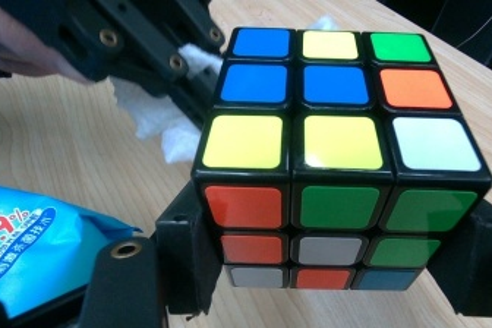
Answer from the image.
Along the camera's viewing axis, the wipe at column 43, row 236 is 11.5 cm out.
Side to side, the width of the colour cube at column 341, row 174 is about 5.0 cm.
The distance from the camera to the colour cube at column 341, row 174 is 5.3 cm.
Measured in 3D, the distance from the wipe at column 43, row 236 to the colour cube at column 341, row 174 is 11.8 cm.
